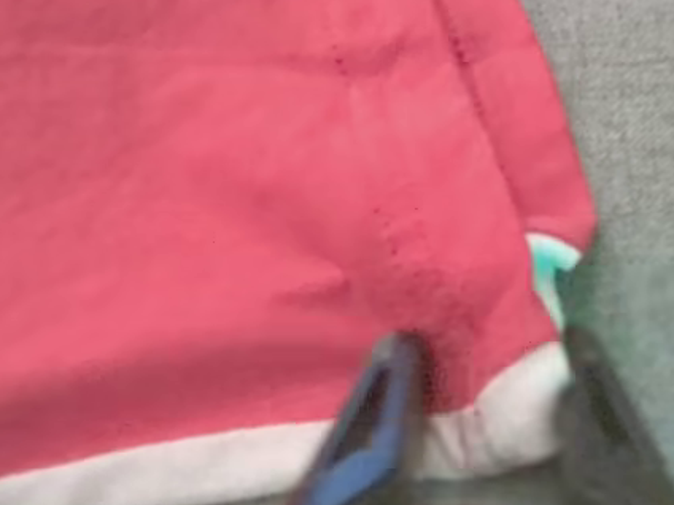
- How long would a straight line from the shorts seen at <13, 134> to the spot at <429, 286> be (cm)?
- Around 7.2 centimeters
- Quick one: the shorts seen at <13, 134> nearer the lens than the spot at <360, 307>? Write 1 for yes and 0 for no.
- 0
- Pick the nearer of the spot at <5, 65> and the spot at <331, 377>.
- The spot at <331, 377>
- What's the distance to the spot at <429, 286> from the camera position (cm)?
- Around 9.8 centimeters
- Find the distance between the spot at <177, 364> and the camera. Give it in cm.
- Around 10.6 centimeters
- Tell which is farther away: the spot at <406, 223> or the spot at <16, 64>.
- The spot at <16, 64>
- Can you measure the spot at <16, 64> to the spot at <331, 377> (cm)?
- Around 7.4 centimeters
